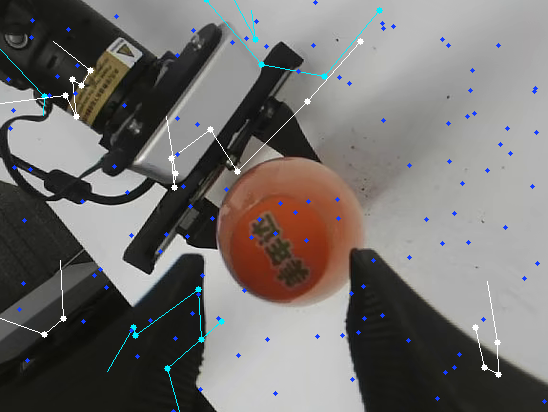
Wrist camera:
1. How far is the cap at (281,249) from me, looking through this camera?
13.2 centimetres
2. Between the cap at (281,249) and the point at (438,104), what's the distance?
28.2 centimetres
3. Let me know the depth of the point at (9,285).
119.6 centimetres
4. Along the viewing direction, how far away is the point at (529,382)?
6.8 centimetres
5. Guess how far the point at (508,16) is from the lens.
36.1 centimetres
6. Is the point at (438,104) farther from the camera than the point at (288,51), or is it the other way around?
the point at (438,104)
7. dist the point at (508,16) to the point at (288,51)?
19.5 centimetres
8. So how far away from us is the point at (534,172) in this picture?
36.1 centimetres
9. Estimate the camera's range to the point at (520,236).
36.3 centimetres
